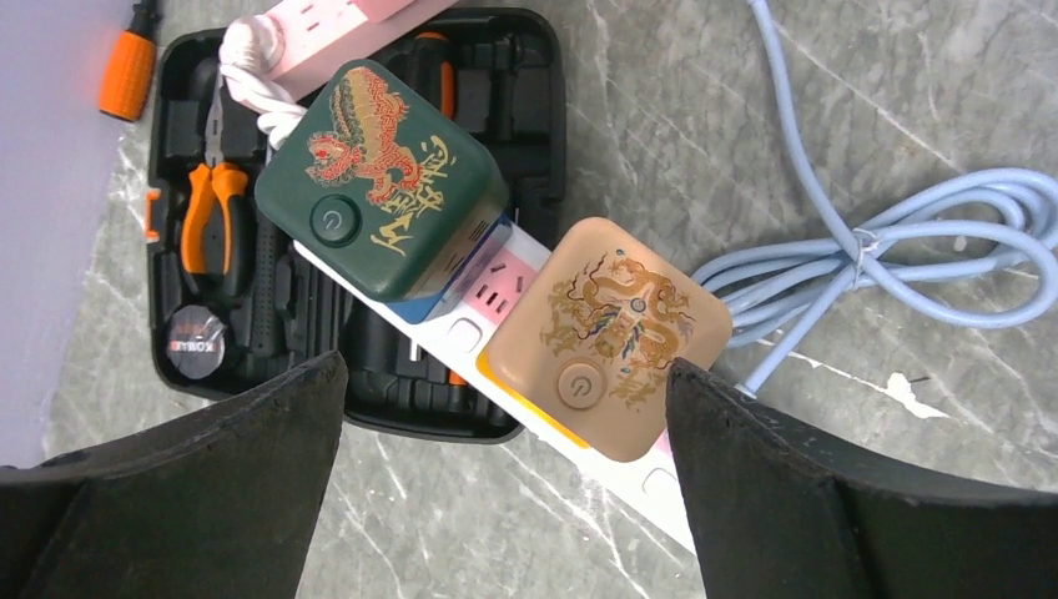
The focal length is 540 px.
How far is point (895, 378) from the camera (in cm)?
28.4
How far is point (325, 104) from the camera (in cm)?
15.2
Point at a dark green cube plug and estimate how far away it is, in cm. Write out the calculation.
Location: (379, 181)
Endpoints: (326, 262), (441, 115)
Apparent size = √((441 − 326)² + (262 − 115)²) = 187 px
True size ≈ 5.4 cm
Depth = focal length × true size ÷ apparent size = 540 × 5.4 ÷ 187 = 15.6 cm
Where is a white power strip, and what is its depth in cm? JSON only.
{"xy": [453, 336], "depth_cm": 27.4}
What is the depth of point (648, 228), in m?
0.318
